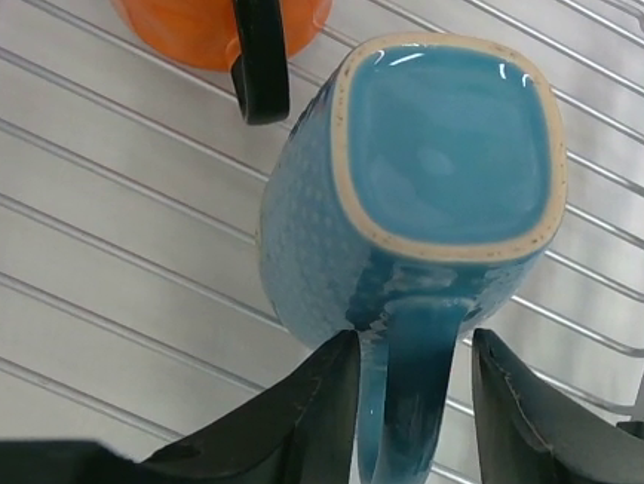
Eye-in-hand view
Q: The gripper stays where it is. In which sideways direction in the picture should the dish rack @ (x=97, y=169) be moved to line up with it?
A: Right
Q: If the dish rack @ (x=97, y=169) were picked up and set down at the mug @ (x=417, y=189), which way would it have moved across the image: left or right?
A: Right
Q: So to get the mug @ (x=417, y=189) to the dish rack @ (x=97, y=169), are we moving it closer to the camera or farther from the camera?
A: Farther
